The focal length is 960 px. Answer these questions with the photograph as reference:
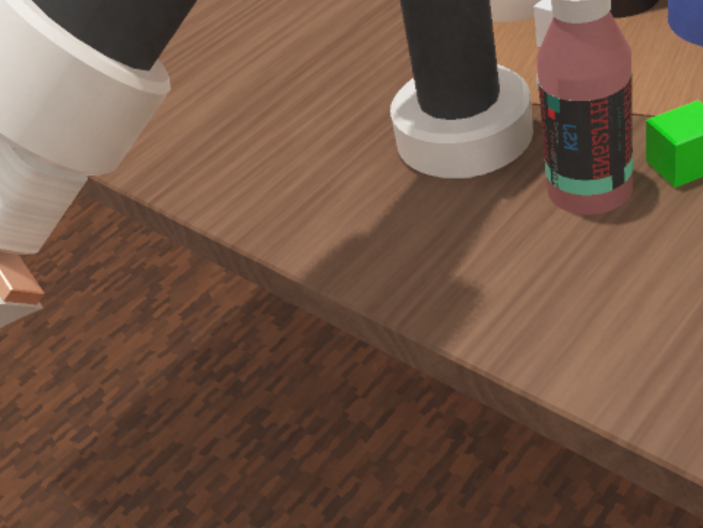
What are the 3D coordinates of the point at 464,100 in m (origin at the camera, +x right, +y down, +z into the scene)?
(0.069, -0.100, 0.583)

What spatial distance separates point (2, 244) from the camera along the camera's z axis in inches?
13.53

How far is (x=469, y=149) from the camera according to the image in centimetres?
58.5

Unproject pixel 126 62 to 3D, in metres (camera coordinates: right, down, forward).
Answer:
(-0.078, -0.070, 0.329)

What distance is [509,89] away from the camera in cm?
60.5

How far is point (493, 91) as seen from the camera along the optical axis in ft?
1.941

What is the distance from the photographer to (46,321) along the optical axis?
156.0cm

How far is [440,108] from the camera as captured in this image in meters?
0.591

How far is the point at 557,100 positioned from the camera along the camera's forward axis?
51.3cm

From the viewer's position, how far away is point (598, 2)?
0.478m

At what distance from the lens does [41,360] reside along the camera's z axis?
1494 mm
